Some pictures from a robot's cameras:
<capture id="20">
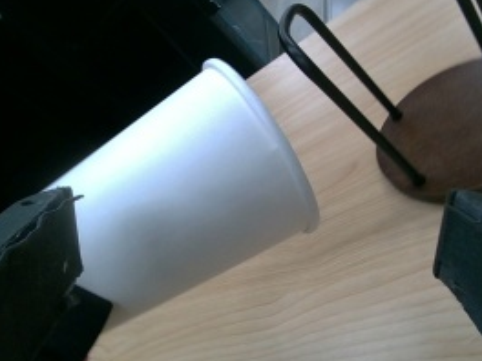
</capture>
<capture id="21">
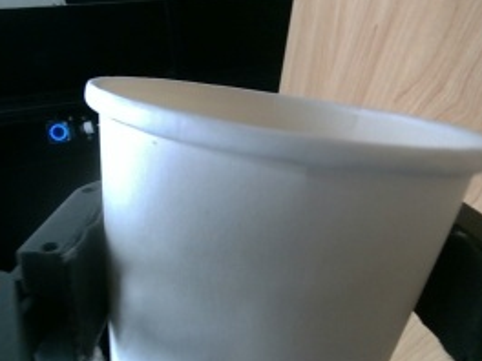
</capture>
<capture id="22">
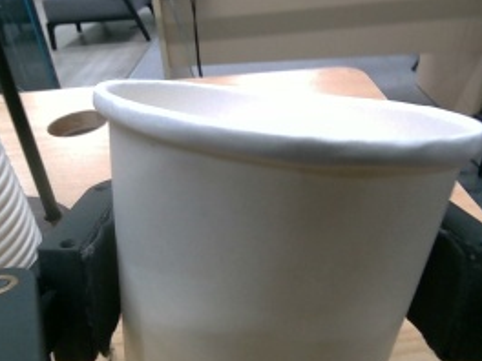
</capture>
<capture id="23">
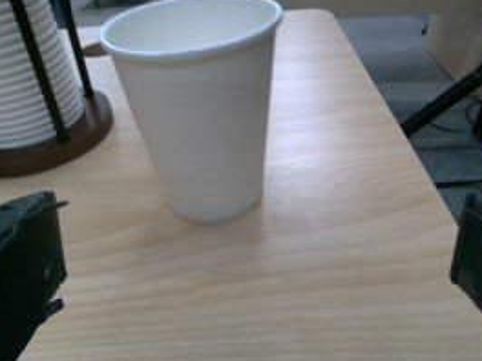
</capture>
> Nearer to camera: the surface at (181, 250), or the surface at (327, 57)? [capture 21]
surface at (181, 250)
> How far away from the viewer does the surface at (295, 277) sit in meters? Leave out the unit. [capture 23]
0.169
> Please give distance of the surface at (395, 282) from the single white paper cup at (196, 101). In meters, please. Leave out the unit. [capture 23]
0.108
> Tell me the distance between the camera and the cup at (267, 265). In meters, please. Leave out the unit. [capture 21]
0.057
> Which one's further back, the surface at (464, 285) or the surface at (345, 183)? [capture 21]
surface at (464, 285)
